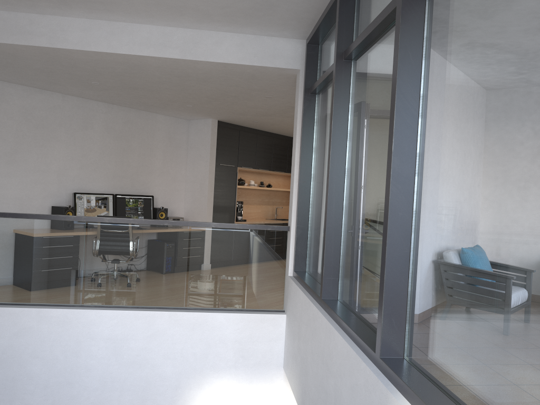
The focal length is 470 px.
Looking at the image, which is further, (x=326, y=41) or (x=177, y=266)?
(x=177, y=266)

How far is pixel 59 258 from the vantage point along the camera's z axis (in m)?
4.60

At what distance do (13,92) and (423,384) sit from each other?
6304mm

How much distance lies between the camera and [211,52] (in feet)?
15.2

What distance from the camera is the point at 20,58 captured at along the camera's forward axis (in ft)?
16.1

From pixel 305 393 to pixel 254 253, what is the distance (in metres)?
1.57

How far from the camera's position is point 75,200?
6819 millimetres

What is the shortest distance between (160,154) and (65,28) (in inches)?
151

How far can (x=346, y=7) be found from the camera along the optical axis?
137 inches

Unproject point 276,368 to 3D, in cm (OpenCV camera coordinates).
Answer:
(7, 170, 479)

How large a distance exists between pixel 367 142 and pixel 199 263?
2420 millimetres

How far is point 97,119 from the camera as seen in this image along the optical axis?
23.7ft

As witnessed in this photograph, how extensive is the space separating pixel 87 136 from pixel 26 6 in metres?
3.00

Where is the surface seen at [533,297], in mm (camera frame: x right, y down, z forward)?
(791, 284, 1401)

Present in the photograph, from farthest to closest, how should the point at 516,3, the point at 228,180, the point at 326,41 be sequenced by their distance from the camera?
the point at 228,180 > the point at 326,41 > the point at 516,3

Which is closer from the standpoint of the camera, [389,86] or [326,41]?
[389,86]

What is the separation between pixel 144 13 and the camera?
14.0 feet

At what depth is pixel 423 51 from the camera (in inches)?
88.8

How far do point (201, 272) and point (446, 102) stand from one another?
3.33 meters

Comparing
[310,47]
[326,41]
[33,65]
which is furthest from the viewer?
[33,65]

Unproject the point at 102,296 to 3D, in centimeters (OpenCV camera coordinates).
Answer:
(-167, 93, 466)

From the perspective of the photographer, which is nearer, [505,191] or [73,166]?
[505,191]

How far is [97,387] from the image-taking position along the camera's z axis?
4580mm
